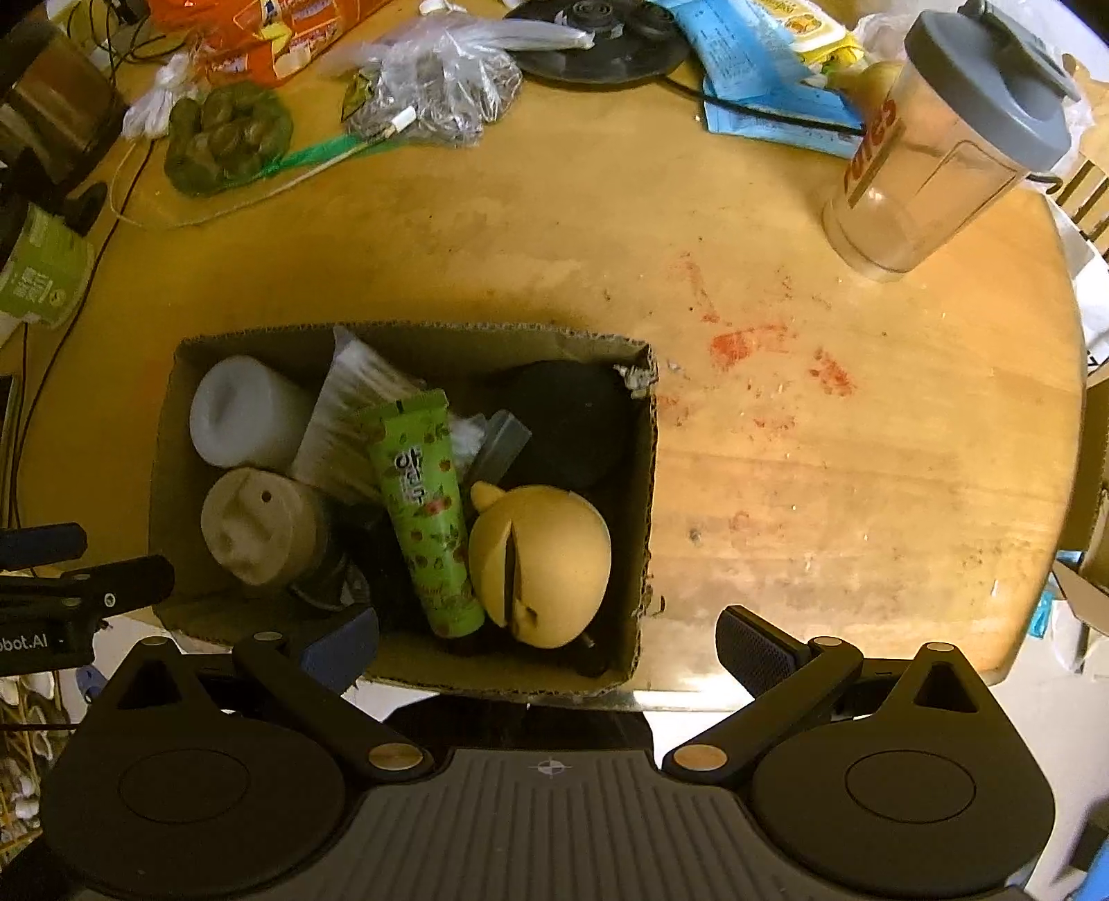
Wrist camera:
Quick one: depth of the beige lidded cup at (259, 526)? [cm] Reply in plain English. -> The depth of the beige lidded cup at (259, 526) is 18.7 cm.
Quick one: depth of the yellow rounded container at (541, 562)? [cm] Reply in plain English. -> The depth of the yellow rounded container at (541, 562) is 17.2 cm.
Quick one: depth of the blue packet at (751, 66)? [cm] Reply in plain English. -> The depth of the blue packet at (751, 66) is 25.8 cm.
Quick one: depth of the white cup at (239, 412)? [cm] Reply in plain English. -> The depth of the white cup at (239, 412) is 21.5 cm.
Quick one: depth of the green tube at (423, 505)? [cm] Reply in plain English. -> The depth of the green tube at (423, 505) is 19.8 cm.
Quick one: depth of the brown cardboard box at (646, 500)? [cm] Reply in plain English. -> The depth of the brown cardboard box at (646, 500) is 19.0 cm.
